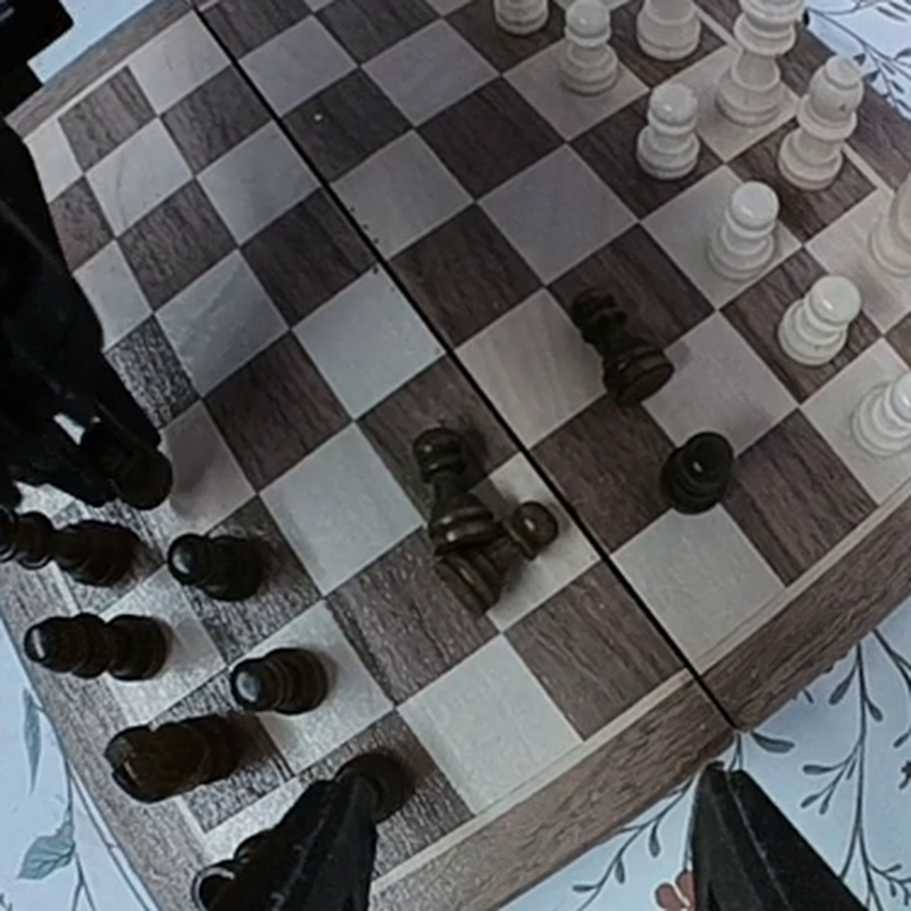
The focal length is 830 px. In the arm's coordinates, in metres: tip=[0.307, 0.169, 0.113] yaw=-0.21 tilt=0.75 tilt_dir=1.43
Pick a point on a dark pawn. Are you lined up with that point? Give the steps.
Dark pawn: at (640, 370)
Going straight down, the gripper lands at: (554, 740)
Offset right in the image ≈ 0.022 m
Offset up in the image ≈ 0.078 m
Image right, in the arm's axes = (cos(yaw), sin(yaw)) = (cos(-0.21), sin(-0.21)) = (0.978, -0.208)
Image up, in the arm's axes = (-sin(yaw), cos(yaw)) = (0.208, 0.978)
Move = offset right × image right + offset up × image up = 0.022 × (0.978, -0.208) + 0.078 × (0.208, 0.978) = (0.038, 0.072) m
New position = tip + move = (0.307, 0.169) + (0.038, 0.072) = (0.345, 0.241) m
Length of the move = √(0.038² + 0.072²) = 0.081 m
Lined up (within 0.02 m)? 0.081 ≥ 0.02, so no
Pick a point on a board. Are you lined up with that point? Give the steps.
Board: at (336, 200)
Going straight down, the gripper lands at: (554, 740)
Offset right in the image ≈ -0.053 m
Offset up in the image ≈ 0.137 m
Image right, in the arm's axes = (cos(yaw), sin(yaw)) = (cos(-0.21), sin(-0.21)) = (0.978, -0.208)
Image up, in the arm's axes = (-sin(yaw), cos(yaw)) = (0.208, 0.978)
Move = offset right × image right + offset up × image up = -0.053 × (0.978, -0.208) + 0.137 × (0.208, 0.978) = (-0.023, 0.145) m
New position = tip + move = (0.307, 0.169) + (-0.023, 0.145) = (0.284, 0.314) m
Length of the move = √((-0.023)² + 0.145²) = 0.147 m
Lined up (within 0.02 m)? 0.147 ≥ 0.02, so no
